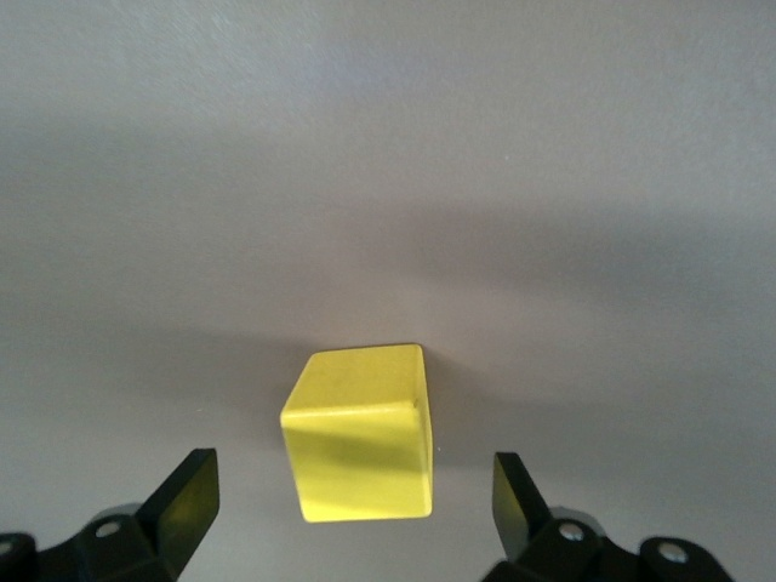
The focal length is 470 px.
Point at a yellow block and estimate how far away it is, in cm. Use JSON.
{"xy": [354, 417], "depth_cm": 15.9}
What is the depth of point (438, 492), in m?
0.225
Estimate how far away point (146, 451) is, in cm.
23.1
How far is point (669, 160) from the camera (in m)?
0.171
